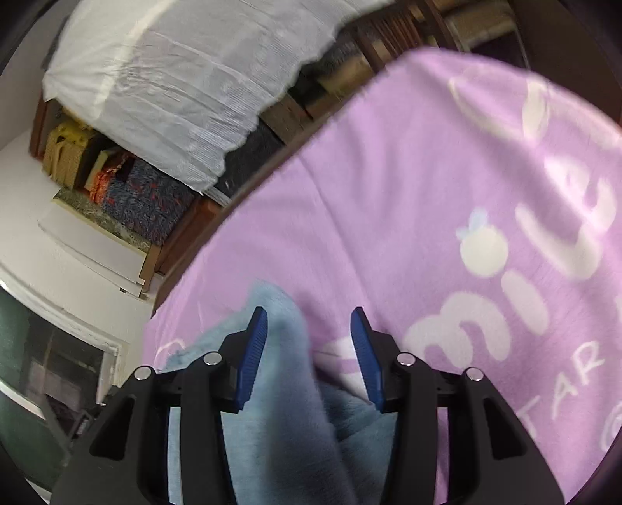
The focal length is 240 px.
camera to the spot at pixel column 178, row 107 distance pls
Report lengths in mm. 655 millimeters
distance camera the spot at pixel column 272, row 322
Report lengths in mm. 150 millimeters
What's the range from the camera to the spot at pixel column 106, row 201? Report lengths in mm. 1032 millimeters
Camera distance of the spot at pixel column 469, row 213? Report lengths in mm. 131 millimeters
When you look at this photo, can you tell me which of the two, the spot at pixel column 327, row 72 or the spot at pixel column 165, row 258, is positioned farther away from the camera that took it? the spot at pixel column 165, row 258
